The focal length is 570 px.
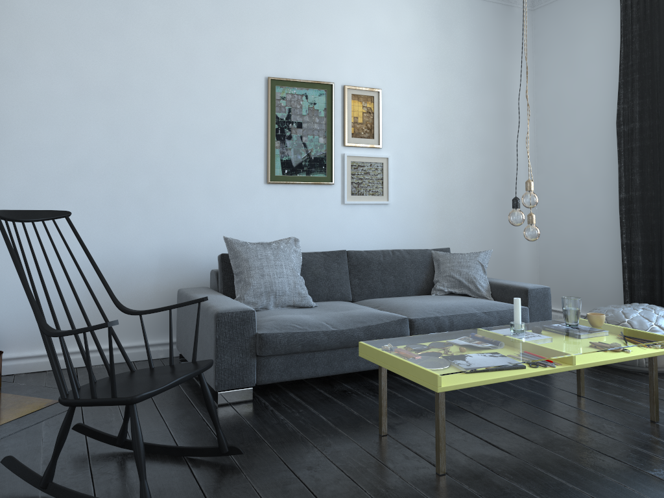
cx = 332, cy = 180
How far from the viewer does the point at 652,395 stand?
272 centimetres

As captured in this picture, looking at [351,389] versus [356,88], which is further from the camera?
[356,88]

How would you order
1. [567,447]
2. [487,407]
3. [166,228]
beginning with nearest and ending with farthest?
[567,447], [487,407], [166,228]

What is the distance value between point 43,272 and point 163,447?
1.80 meters

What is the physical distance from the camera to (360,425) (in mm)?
2663

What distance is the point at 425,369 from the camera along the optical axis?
7.06 ft

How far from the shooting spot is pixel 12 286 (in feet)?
11.6

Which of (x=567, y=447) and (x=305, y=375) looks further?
(x=305, y=375)

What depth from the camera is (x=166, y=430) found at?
2602mm

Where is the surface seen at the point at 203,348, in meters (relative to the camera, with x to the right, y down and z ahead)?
(-0.70, 0.92, 3.13)

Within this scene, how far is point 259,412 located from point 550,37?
433 cm

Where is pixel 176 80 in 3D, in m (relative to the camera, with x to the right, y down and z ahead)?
(-1.10, -0.72, 4.06)

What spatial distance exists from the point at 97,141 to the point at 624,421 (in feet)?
11.3

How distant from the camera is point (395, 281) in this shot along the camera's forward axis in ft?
13.9

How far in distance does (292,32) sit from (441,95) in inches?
58.3

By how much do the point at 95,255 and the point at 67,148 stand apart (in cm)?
72

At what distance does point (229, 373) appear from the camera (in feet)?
9.68

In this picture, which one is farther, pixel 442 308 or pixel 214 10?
pixel 214 10

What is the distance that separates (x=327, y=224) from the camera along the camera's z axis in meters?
4.52

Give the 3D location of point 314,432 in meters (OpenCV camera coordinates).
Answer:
(-0.08, 1.14, 2.58)

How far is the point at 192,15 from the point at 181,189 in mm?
1260

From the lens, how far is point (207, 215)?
4.11m

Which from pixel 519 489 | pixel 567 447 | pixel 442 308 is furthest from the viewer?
pixel 442 308
